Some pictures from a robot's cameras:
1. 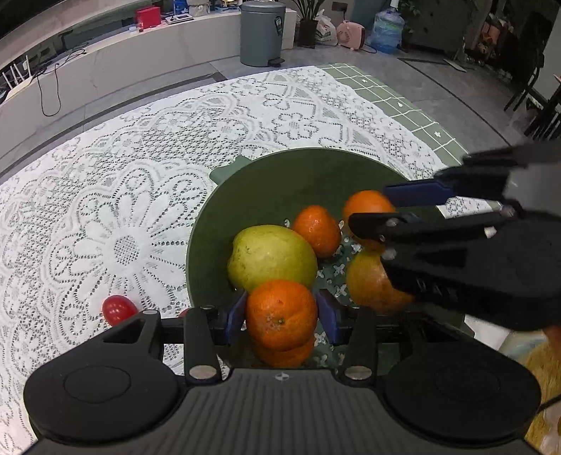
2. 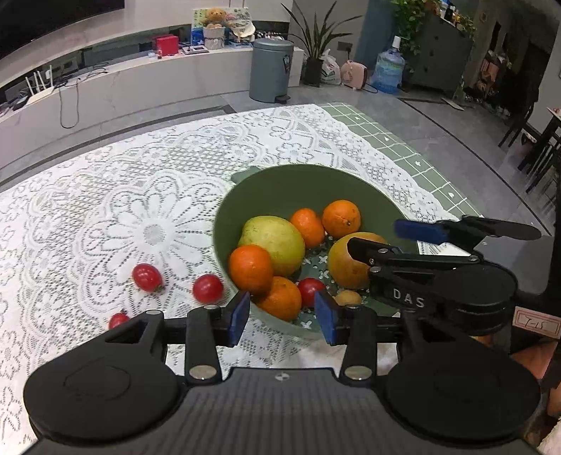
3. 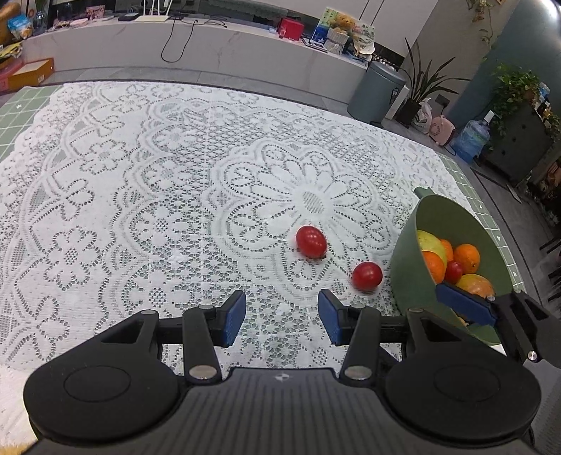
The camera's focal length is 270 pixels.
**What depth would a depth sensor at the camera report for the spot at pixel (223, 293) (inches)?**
8.7 in.

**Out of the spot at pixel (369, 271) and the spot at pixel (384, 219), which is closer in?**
The spot at pixel (369, 271).

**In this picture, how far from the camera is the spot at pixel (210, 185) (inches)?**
11.5 in.

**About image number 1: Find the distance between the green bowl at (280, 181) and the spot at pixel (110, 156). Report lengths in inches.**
10.4 in.

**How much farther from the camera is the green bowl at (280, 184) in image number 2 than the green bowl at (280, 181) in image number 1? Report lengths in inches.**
3.2 in.

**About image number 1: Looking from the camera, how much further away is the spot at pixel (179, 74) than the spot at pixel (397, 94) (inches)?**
31.2 in.

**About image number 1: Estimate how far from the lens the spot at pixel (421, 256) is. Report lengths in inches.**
3.8 in.

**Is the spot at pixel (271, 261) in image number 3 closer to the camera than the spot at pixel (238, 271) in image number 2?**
No.

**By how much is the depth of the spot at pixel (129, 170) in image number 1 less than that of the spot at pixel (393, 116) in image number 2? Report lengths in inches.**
56.1 in.

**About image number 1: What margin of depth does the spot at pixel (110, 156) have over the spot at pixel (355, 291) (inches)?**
4.4 in.

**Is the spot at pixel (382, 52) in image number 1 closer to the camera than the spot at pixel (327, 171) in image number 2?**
No.

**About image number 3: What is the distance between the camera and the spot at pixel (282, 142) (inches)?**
15.2 in.

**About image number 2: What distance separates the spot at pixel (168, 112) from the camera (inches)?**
53.8 in.

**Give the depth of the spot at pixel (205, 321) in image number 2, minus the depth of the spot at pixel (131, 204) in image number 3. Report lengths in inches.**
-6.0 in.

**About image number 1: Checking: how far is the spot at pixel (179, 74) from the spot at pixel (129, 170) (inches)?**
52.4 in.

